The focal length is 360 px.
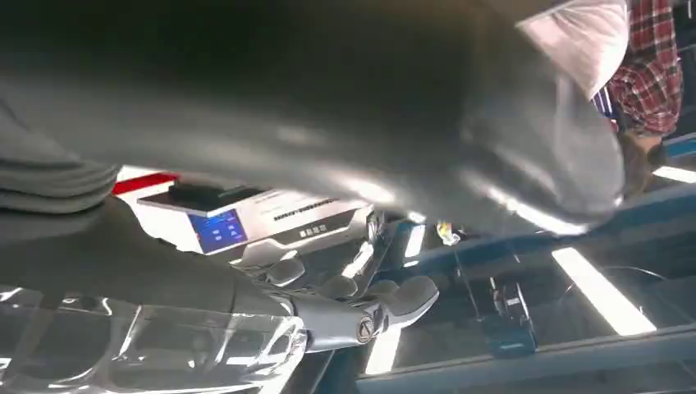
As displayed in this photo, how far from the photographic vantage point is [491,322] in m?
1.863

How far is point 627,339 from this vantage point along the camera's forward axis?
5.717 ft

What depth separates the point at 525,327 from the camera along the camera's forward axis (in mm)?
1778

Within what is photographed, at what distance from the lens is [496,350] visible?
1.844 meters

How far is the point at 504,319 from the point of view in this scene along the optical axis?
6.015 feet
